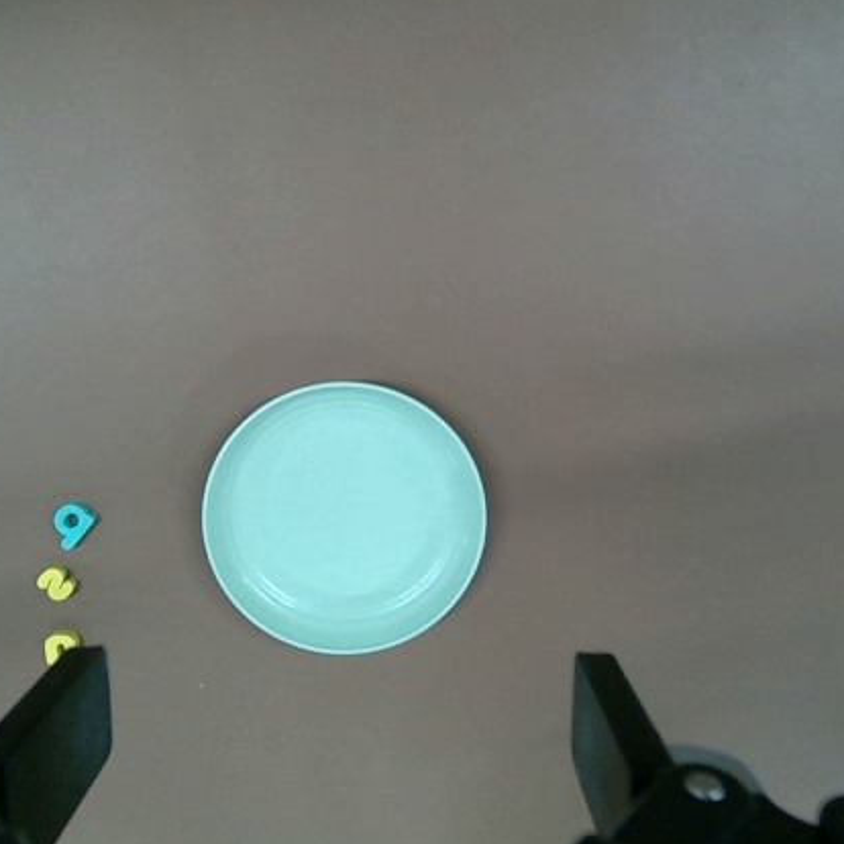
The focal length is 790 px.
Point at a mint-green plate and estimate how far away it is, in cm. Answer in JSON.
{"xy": [343, 516], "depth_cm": 57.2}
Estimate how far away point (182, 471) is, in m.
0.571
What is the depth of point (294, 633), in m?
0.572
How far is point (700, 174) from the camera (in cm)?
54.1
